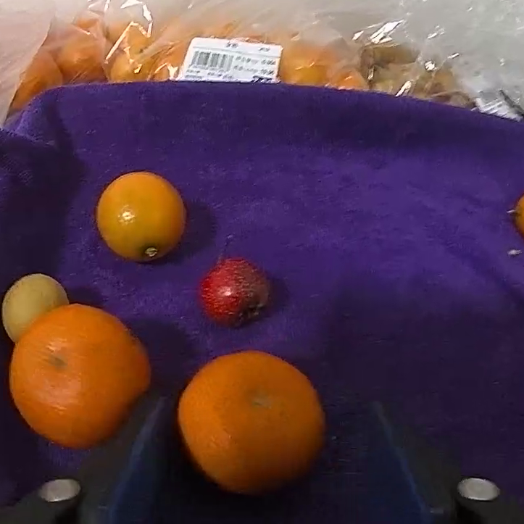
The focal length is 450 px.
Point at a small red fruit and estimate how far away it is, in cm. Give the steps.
Location: (235, 290)
Edges: (209, 317), (258, 268)
Apparent span = √((258 − 209)² + (317 − 268)²) = 69 px
Real span ≈ 2.3 cm
Depth = focal length × real span ÷ apparent span = 450 × 2.3 ÷ 69 = 15.0 cm
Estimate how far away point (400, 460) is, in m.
0.084
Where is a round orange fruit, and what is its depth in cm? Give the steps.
Location: (140, 216)
Edges: (100, 237), (180, 197)
Apparent span = √((180 − 100)² + (237 − 197)²) = 89 px
Real span ≈ 3.2 cm
Depth = focal length × real span ÷ apparent span = 450 × 3.2 ÷ 89 = 16.2 cm
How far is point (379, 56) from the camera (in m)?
0.268
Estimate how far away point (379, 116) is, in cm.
21.7
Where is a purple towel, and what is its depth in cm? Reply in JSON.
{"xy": [347, 164], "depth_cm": 22.1}
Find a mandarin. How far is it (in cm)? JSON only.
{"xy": [251, 421], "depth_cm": 10.5}
